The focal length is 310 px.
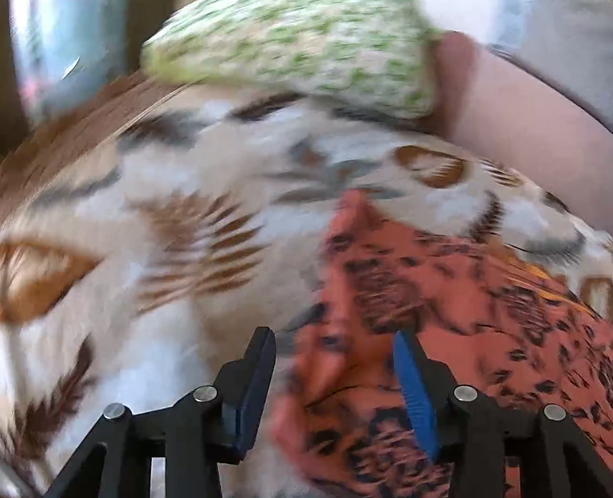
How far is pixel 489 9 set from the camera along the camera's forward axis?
0.536 m

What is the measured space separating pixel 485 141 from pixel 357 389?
0.570 m

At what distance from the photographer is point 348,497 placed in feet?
0.489

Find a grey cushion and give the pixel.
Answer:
(604, 57)

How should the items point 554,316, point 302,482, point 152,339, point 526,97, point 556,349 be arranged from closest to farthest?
point 302,482 → point 152,339 → point 556,349 → point 554,316 → point 526,97

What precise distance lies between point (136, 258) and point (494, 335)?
313 millimetres

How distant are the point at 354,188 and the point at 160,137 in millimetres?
264

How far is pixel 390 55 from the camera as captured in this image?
416mm

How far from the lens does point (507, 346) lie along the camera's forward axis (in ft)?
0.723

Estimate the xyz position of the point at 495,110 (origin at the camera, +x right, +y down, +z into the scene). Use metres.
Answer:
(0.373, -0.284, 0.501)

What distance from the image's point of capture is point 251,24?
400 millimetres

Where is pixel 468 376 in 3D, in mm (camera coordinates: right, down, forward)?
(119, 96, 197)

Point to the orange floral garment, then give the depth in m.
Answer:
(477, 312), 0.239 m

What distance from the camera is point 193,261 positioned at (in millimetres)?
241

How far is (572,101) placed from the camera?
47.8 centimetres

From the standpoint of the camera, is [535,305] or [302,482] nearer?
[302,482]

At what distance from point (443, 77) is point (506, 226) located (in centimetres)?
34.4

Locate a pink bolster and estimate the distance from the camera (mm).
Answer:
[553, 143], 480 mm

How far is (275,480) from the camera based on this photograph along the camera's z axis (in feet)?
0.501

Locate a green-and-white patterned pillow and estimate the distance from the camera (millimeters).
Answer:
(303, 42), 414 millimeters

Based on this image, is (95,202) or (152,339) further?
(95,202)
